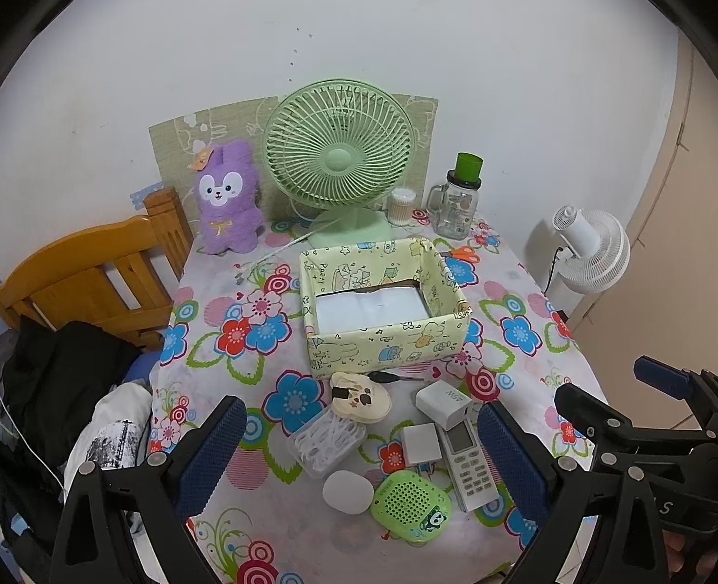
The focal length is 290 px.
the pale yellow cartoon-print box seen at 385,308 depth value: 44.0 cm
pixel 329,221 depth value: 56.5 cm
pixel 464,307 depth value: 33.0 cm
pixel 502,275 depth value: 52.4 cm
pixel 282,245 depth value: 56.0 cm
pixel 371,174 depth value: 37.9 cm
